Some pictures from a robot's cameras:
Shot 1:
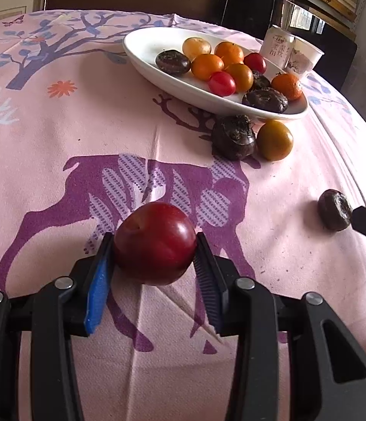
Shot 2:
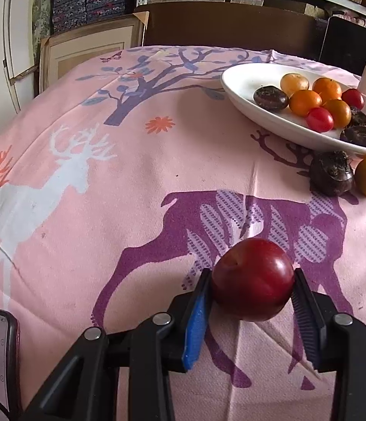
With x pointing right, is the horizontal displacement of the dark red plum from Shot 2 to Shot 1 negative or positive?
negative

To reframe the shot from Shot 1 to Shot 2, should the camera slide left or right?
left

